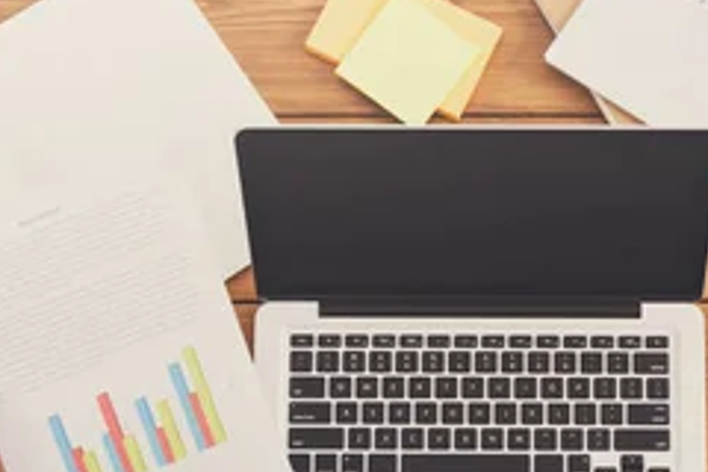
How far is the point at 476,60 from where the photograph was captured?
44.6 inches

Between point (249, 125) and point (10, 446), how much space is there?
0.31 metres

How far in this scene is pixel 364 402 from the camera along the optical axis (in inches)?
42.9

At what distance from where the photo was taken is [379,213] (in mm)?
1074

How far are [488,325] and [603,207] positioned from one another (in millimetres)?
131

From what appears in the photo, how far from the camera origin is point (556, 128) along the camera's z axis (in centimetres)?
105

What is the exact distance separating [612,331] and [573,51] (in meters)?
0.23

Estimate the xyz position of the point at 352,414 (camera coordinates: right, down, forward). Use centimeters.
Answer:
(0, 14, 109)

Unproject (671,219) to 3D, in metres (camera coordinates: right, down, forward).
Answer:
(0.25, -0.01, 1.05)

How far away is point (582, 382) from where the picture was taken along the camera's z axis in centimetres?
107

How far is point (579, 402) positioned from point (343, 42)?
35 cm

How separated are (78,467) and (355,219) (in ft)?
0.94

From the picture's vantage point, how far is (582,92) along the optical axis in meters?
1.13

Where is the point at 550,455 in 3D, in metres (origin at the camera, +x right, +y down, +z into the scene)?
(0.15, 0.17, 1.07)

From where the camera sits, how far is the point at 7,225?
1113 mm

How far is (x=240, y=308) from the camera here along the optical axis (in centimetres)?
112

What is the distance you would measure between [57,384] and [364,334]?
0.79ft

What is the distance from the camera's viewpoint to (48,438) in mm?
1099
